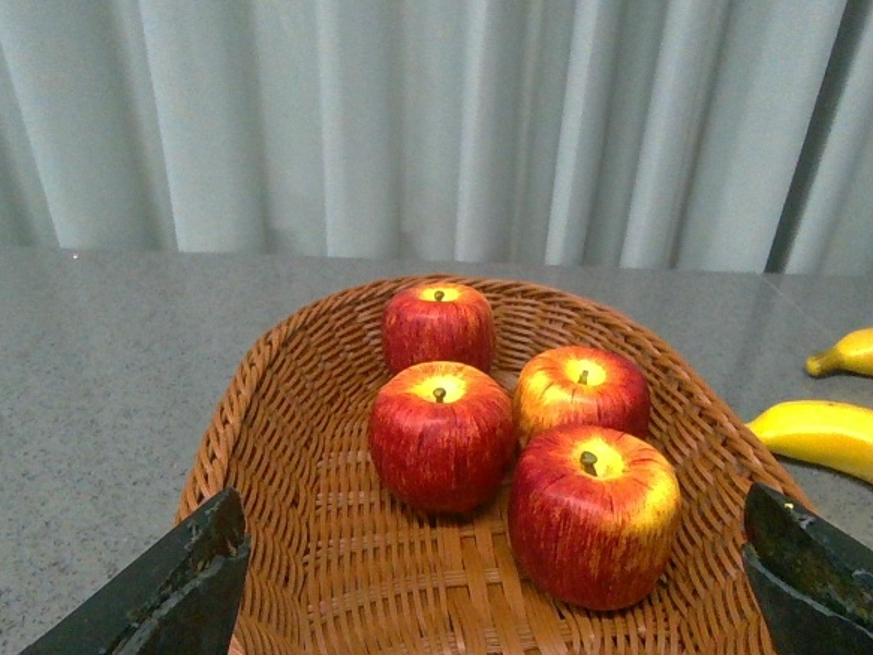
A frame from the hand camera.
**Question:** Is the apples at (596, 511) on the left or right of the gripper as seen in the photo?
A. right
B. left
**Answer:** A. right

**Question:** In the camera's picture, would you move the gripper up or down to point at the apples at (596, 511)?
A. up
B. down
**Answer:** B. down

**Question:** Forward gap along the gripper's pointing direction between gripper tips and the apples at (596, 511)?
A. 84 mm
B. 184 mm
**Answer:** A. 84 mm

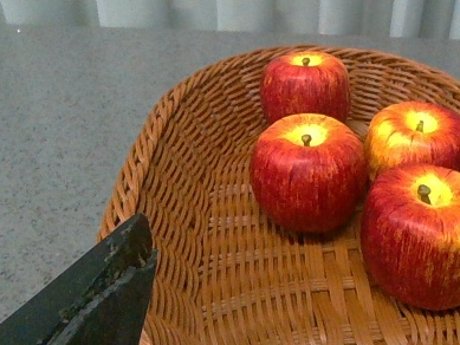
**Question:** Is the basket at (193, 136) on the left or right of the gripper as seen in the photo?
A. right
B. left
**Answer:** B. left

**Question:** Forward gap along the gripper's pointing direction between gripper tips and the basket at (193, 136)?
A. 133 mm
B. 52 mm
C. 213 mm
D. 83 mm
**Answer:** C. 213 mm

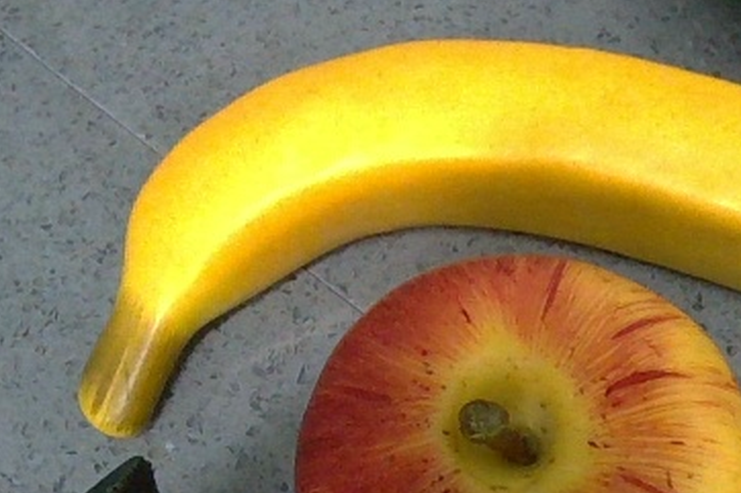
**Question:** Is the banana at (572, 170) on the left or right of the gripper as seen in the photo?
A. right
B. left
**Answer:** A. right

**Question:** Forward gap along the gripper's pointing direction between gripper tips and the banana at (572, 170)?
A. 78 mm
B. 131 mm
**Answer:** A. 78 mm

